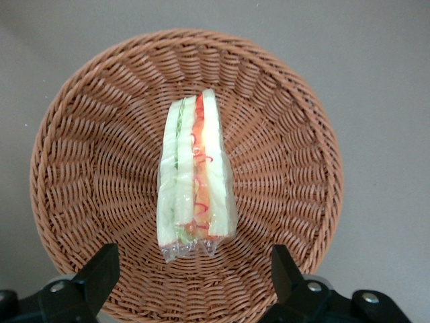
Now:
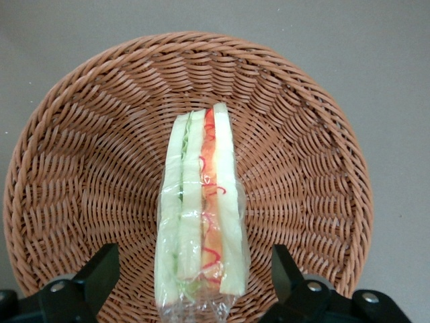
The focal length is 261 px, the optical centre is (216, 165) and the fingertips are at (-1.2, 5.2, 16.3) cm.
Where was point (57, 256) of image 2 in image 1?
[75, 227]
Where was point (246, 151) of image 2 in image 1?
[233, 130]
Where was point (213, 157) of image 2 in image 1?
[202, 132]
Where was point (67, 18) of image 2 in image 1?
[72, 21]
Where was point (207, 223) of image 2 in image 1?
[198, 184]
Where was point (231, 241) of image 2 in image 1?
[217, 196]
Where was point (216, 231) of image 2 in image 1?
[205, 188]
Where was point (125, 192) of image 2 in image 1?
[131, 171]
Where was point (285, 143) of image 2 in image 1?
[268, 123]
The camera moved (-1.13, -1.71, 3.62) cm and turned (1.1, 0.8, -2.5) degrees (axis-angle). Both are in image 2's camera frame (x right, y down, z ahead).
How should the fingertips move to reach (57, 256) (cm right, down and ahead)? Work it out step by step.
Match in image 1: (75, 227)
Lens distortion: small
Corrected for the turn = (75, 227) rotated by (-1.1, -0.8, 2.5) degrees = (67, 226)
Disparity in y = 226 - 256 = -30 px
Pixels from centre = 226 - 165 = 61 px
Depth = (focal length * move down - pixels from centre * move ahead) / disparity = (261 * (-1.71) - 61 * 3.62) / (-30) = (-446.31 - 220.82) / (-30) = -667.13 / (-30) = 22.2 cm
Right of the camera ~ -13.7 cm
Down from the camera ~ 7.8 cm
Offset = (right, down, depth) - fingertips = (-13.7, 7.8, 22.2) - (-1.2, 5.2, 16.3) = (-12.5, 2.6, 5.9) cm
Between the fingers? no
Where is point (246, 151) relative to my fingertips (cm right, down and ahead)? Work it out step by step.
Match in image 1: (233, 130)
Lens distortion: small
Corrected for the turn = (233, 130) rotated by (-1.1, -0.8, 2.5) degrees = (231, 136)
Disparity in x = 231 - 246 = -15 px
Pixels from centre = 231 - 216 = 15 px
Depth = (focal length * move right - pixels from centre * move ahead) / disparity = (261 * (-1.13) - 15 * 3.62) / (-15) = (-294.93 - 54.3) / (-15) = -349.23 / (-15) = 23.3 cm
Right of the camera = (x - centre x) * depth / focal length = (246 - 216) * 23.3 / 261 = 2.7 cm
Down from the camera = (y - centre y) * depth / focal length = (151 - 165) * 23.3 / 261 = -1.2 cm
Offset = (right, down, depth) - fingertips = (2.7, -1.2, 23.3) - (-1.2, 5.2, 16.3) = (3.9, -6.4, 7.0) cm
Between the fingers? no
